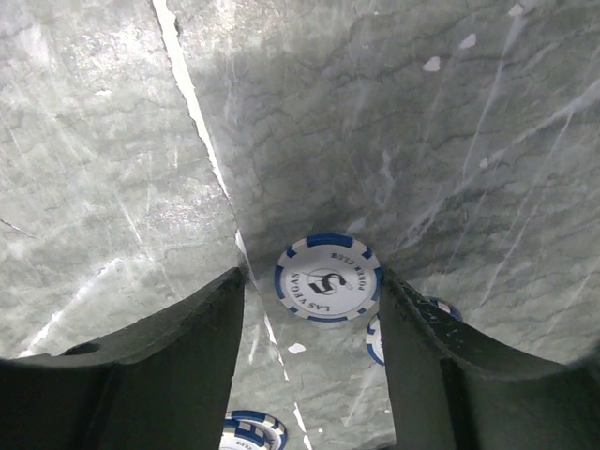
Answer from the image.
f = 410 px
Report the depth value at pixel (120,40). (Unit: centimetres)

Roughly 11.3 cm

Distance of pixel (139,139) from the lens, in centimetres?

Roughly 12.8 cm

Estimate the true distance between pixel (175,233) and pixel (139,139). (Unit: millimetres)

Roughly 35 mm

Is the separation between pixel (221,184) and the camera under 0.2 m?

Yes

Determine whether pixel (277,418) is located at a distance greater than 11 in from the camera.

No

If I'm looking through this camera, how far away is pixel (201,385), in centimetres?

Roughly 9.8 cm

